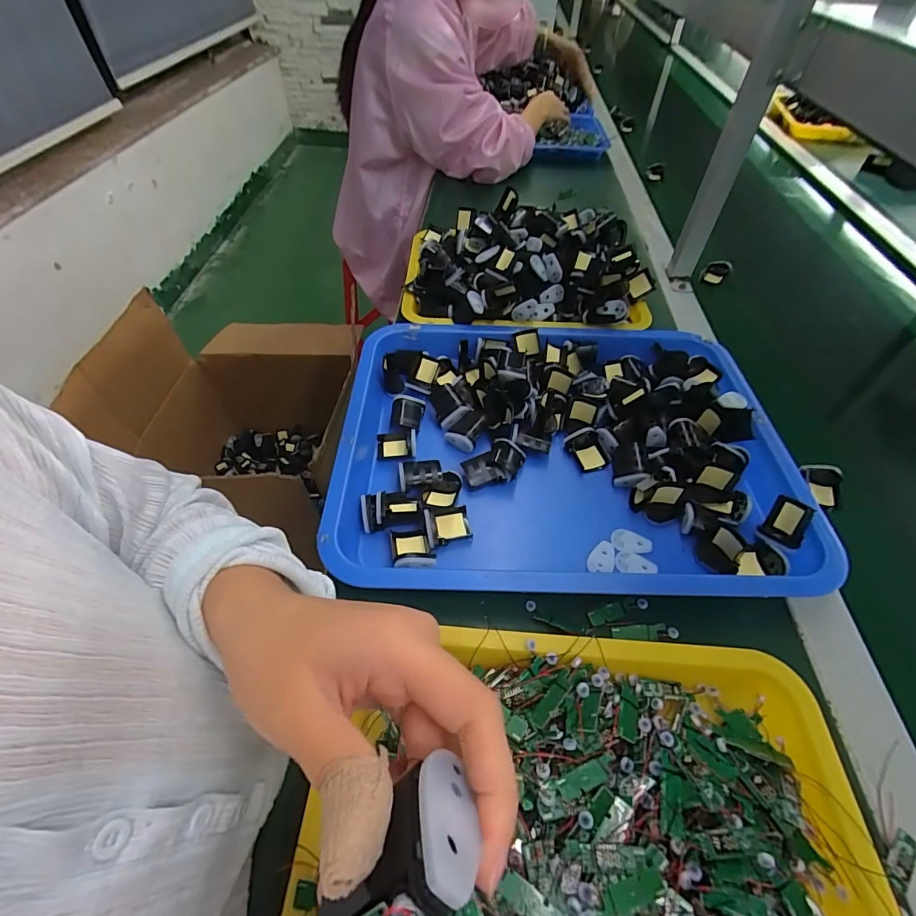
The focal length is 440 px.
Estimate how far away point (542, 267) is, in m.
0.58
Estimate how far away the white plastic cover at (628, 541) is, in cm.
40.7
